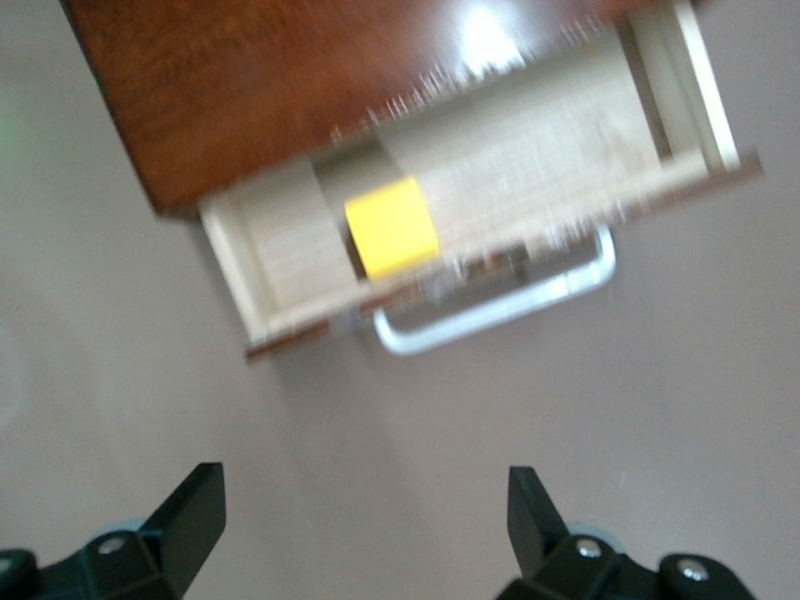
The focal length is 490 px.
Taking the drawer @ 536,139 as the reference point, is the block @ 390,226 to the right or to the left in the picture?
left

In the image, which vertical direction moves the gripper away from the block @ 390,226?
down

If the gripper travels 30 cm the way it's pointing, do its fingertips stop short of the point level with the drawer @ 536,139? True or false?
false

